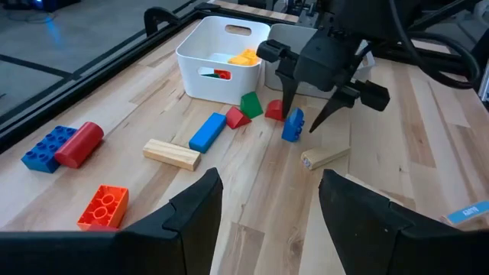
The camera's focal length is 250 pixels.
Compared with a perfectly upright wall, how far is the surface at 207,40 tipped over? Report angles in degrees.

around 3°

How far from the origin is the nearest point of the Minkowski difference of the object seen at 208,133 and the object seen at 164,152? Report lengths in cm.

around 1.3 centimeters

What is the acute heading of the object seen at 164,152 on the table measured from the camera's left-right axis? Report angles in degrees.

around 17°

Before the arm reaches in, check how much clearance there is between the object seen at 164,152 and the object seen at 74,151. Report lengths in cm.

around 6.3 centimeters

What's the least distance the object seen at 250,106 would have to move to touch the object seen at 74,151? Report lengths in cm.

around 21.0 centimeters

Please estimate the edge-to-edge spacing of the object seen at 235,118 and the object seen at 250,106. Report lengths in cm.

around 1.3 centimeters

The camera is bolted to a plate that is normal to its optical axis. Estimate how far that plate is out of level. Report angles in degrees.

around 46°

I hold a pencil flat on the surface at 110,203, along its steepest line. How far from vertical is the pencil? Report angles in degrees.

around 82°

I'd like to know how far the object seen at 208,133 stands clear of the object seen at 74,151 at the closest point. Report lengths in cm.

around 12.1 centimeters

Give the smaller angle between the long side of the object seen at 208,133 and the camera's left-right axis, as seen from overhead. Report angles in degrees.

around 66°

